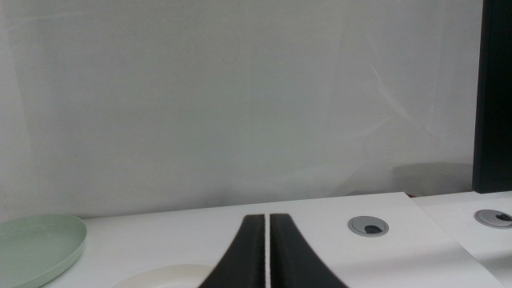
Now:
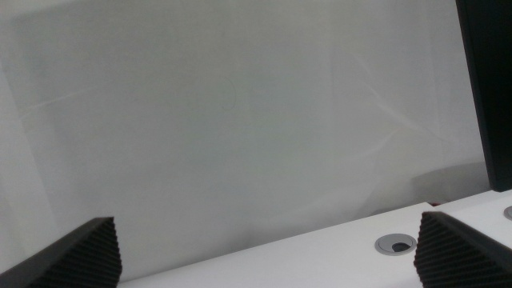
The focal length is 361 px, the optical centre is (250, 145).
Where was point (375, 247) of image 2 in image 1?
[348, 226]
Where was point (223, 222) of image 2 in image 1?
[203, 176]
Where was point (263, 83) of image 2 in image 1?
[270, 43]
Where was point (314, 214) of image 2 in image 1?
[293, 184]
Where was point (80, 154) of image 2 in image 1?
[66, 79]
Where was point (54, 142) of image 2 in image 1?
[41, 61]
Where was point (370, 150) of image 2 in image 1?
[361, 132]
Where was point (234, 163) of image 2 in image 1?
[225, 120]
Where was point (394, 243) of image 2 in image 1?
[367, 225]
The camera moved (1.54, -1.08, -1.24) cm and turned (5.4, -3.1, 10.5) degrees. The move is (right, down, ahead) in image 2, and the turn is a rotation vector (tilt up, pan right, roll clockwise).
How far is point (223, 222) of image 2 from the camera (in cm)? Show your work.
In image 1: (203, 176)
Lens distortion: small
Corrected for the turn = (203, 176) rotated by (-5.4, 3.1, -10.5) degrees = (232, 217)
Disparity in x = 232 - 223 = 9 px, too small to triangulate
Estimated depth ≈ 62.5 cm
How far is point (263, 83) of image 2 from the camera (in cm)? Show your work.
In image 1: (270, 43)
Lens distortion: small
Corrected for the turn = (270, 43) rotated by (-5.4, 3.1, -10.5) degrees = (273, 75)
Disparity in x = 273 - 263 = 10 px
Pixels from centre = 273 - 250 = 23 px
Depth = (focal length × move right - pixels from centre × move ahead) / disparity = (361 × 1.54 - 23 × (-1.24)) / 10 = (555.94 - (-28.52)) / 10 = 584.46 / 10 = 58.4 cm
